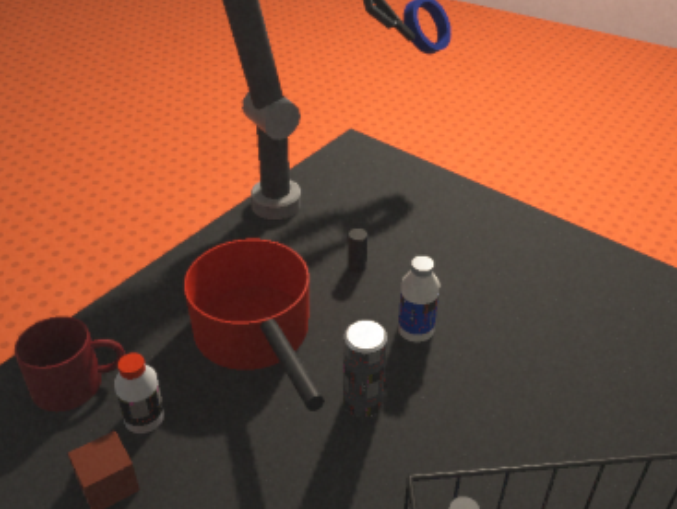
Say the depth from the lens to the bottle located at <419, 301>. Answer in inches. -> 41.2 in
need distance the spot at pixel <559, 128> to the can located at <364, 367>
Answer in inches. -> 82.5 in
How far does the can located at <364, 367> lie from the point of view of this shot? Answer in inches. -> 36.7 in
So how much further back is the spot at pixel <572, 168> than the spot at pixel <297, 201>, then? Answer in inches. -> 49.4 in
